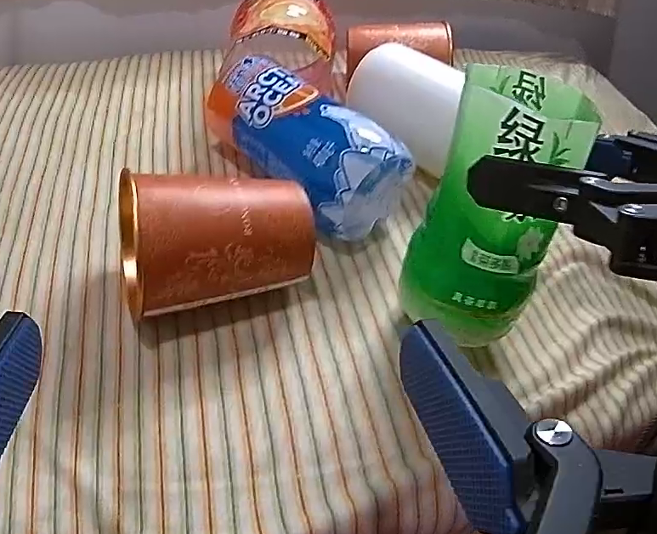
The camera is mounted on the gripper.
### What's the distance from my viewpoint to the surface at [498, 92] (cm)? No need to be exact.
Approximately 18 cm

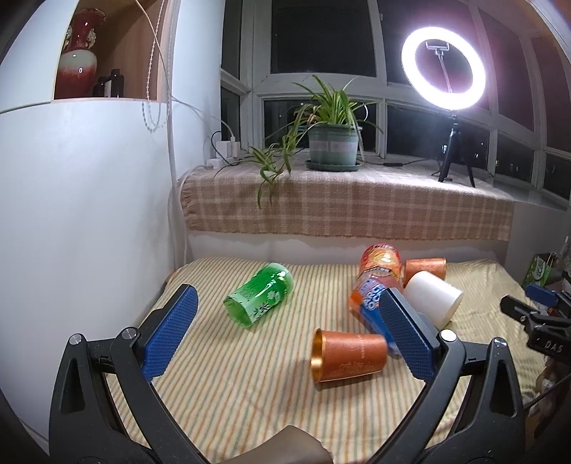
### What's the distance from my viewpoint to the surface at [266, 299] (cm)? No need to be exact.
Approximately 33 cm

